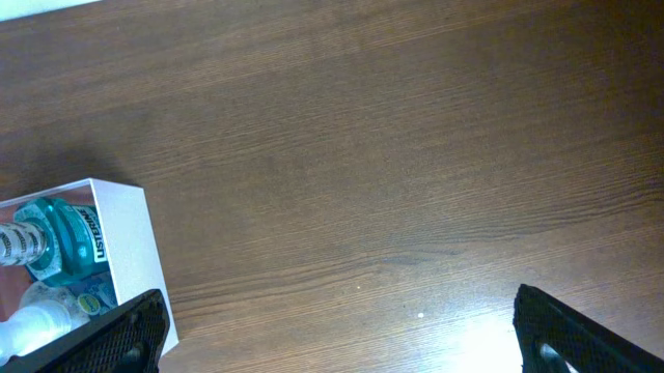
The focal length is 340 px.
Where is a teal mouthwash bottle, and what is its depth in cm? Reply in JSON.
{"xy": [52, 242], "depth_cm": 27.6}
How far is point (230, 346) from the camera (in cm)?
38.8
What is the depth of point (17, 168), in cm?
41.3
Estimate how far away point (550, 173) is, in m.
0.41
